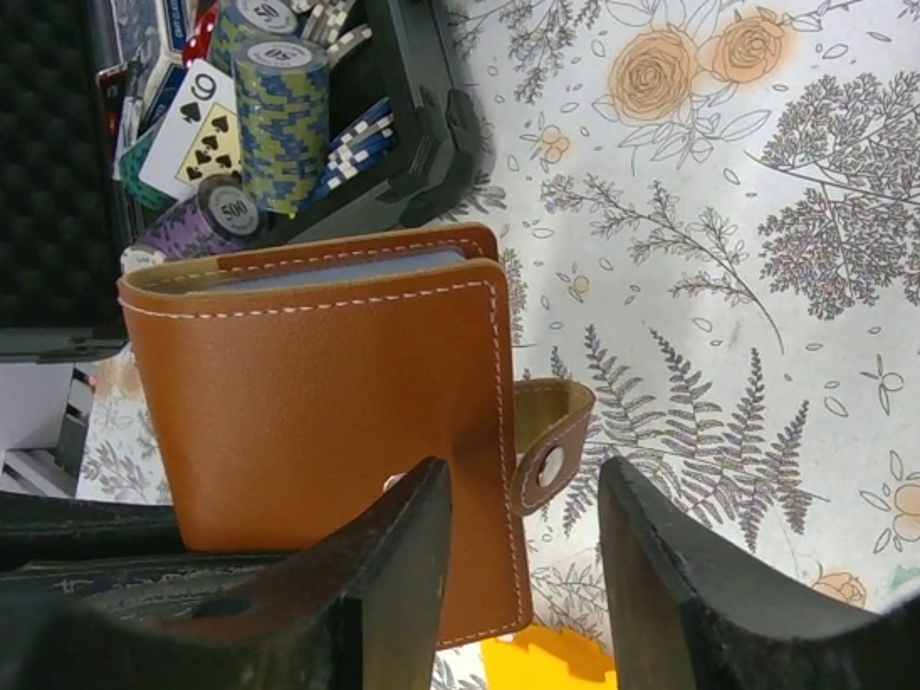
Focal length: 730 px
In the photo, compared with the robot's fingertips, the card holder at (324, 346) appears higher.
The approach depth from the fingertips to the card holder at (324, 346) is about 12 mm.
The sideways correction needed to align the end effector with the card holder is 38 mm left.
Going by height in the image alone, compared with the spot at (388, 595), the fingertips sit higher.
